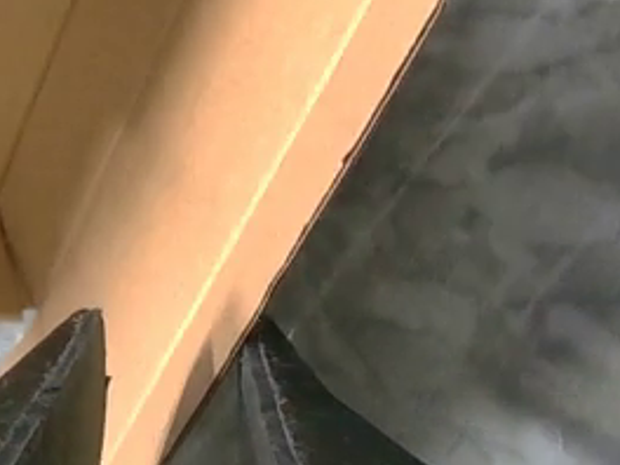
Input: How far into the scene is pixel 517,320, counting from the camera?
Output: 16.6 cm
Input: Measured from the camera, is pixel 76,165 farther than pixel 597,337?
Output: Yes
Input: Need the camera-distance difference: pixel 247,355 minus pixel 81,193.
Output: -14.2 cm
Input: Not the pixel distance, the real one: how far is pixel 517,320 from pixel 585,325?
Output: 1.3 cm
